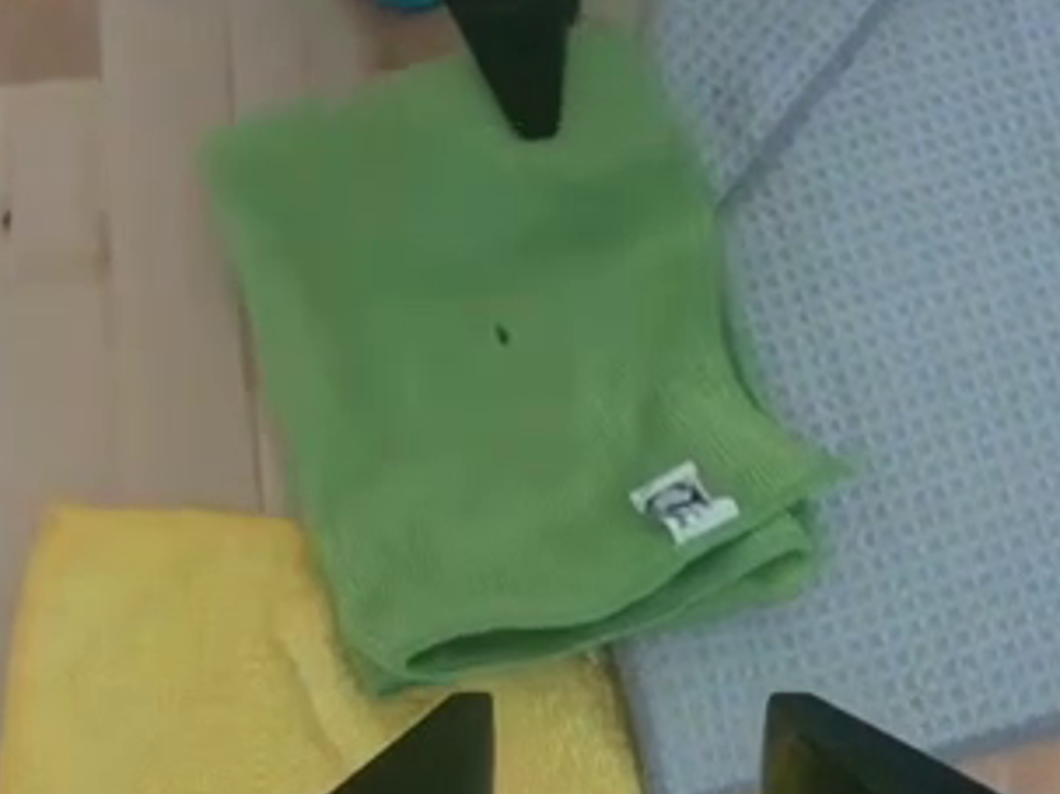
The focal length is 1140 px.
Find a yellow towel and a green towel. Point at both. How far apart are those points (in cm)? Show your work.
Yellow towel: at (187, 711), depth ~ 33.9 cm
Green towel: at (554, 480), depth ~ 32.4 cm
Difference across the image ~ 12.9 cm
Depth difference = 33.9 - 32.4 = 1.5 cm
Distance = sqrt(difference across the image**2 + depth difference**2) = sqrt(12.9**2 + 1.5**2) = 13.0 cm
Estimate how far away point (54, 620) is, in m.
0.34
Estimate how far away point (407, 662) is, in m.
0.32
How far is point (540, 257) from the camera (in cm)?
35.0
